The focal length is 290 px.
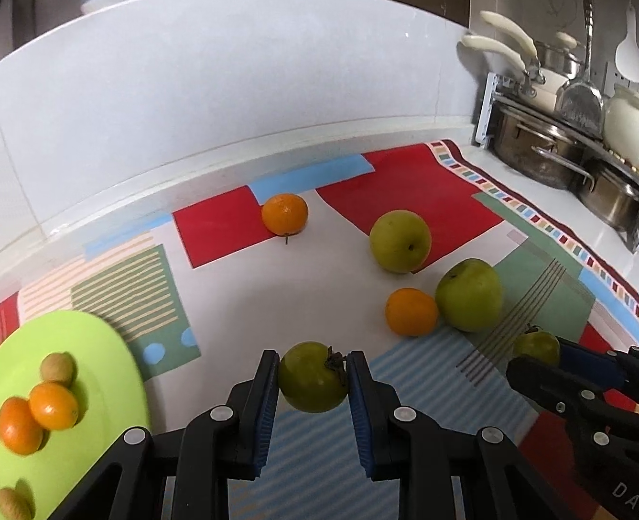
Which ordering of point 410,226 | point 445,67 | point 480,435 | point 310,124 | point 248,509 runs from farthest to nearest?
point 445,67 > point 310,124 > point 410,226 > point 248,509 > point 480,435

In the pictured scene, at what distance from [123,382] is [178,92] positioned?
0.259 meters

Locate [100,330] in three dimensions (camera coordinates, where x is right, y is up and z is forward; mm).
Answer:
(-156, -47, 162)

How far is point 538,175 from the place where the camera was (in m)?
0.424

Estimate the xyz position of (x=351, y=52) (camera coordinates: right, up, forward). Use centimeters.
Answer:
(4.2, 26.3, 30.3)

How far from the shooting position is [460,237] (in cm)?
27.6

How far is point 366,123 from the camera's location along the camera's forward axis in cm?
38.2

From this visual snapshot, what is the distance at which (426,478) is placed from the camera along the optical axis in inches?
1.97

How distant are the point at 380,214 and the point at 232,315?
18.2 cm

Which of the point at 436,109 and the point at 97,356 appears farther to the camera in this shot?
the point at 436,109

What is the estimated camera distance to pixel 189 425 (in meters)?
0.067

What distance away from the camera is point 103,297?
20.6 centimetres

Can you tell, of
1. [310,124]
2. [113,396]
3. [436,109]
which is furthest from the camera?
[436,109]

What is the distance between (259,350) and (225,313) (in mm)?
41

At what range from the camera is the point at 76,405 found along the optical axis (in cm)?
12.0

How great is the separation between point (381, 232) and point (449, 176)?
0.767 feet

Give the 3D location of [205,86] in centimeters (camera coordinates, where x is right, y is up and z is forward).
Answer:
(-11.3, 17.8, 24.3)

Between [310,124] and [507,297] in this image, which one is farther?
[310,124]

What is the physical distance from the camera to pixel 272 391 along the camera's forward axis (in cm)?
9.5

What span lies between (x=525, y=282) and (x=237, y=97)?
13.52 inches

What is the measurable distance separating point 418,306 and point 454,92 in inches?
18.69

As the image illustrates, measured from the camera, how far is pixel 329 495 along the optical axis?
11.3cm

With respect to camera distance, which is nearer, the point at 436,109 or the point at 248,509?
the point at 248,509
